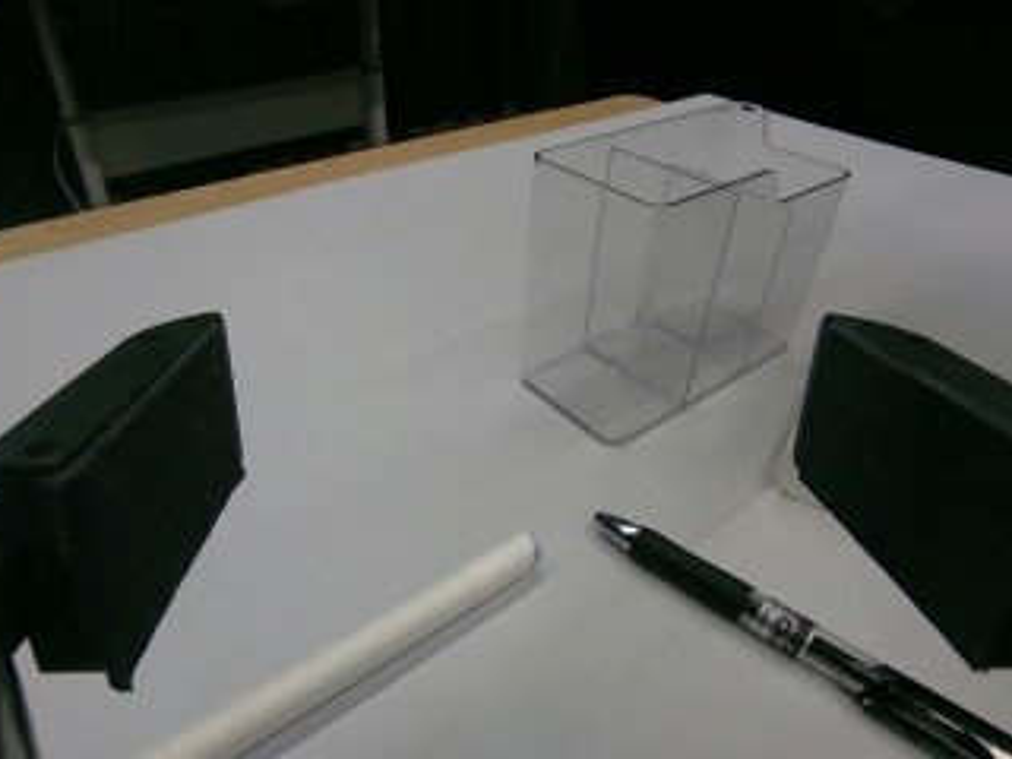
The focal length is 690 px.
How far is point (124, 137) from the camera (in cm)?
154.6
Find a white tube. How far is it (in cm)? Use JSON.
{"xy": [267, 709], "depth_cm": 18.0}
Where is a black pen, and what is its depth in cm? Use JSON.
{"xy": [896, 703], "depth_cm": 18.2}
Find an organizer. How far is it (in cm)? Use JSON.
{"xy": [681, 213], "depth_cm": 21.6}
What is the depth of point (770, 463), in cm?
26.6
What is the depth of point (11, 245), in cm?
45.1
